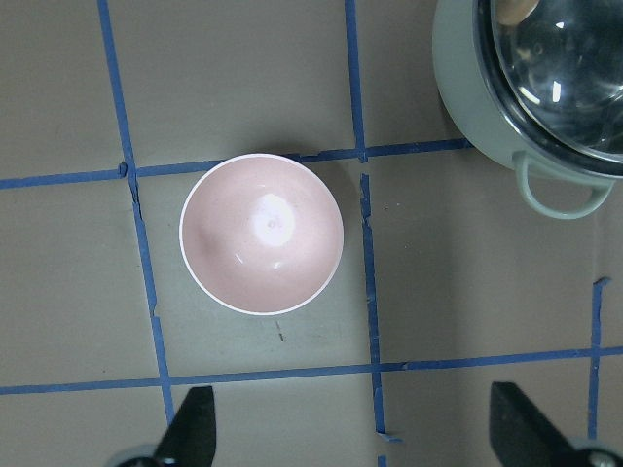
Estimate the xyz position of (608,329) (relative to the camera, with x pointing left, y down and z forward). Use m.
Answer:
(-0.316, 0.105, 0.484)

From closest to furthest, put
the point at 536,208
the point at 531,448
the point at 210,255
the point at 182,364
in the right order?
the point at 531,448
the point at 536,208
the point at 210,255
the point at 182,364

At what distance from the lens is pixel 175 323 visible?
498 millimetres

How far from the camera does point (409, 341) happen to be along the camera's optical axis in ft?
1.620

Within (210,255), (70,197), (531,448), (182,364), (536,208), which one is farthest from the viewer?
(182,364)

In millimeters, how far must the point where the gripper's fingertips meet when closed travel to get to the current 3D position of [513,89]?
246

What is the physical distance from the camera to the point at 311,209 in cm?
45.2

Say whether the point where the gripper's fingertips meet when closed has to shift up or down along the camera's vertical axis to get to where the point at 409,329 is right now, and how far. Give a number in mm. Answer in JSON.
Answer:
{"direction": "down", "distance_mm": 47}

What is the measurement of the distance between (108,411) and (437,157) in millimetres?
466

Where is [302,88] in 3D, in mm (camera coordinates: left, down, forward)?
(13, -143, 446)

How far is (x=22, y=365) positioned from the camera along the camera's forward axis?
51.4 centimetres

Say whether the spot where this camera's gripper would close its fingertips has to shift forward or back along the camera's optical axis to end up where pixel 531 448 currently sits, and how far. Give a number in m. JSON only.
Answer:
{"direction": "back", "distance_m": 0.042}

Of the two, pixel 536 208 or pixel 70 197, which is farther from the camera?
pixel 70 197

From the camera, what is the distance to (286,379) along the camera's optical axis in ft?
1.665

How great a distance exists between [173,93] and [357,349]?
1.087ft

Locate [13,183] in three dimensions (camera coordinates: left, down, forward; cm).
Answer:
(31.9, -5.2, 47.3)

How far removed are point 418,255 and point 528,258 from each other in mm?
115

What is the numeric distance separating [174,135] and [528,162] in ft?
1.081

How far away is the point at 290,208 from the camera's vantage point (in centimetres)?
46.2

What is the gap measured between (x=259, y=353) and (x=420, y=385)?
0.183 m

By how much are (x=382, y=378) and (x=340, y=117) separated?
289mm

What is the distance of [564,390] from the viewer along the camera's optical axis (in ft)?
1.637

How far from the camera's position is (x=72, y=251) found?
0.486 meters

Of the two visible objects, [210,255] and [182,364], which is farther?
[182,364]

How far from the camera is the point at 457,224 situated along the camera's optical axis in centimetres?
46.7

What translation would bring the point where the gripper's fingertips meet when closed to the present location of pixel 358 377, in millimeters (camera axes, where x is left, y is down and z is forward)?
(-36, 103, 343)

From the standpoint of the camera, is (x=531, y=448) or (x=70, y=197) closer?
(x=531, y=448)
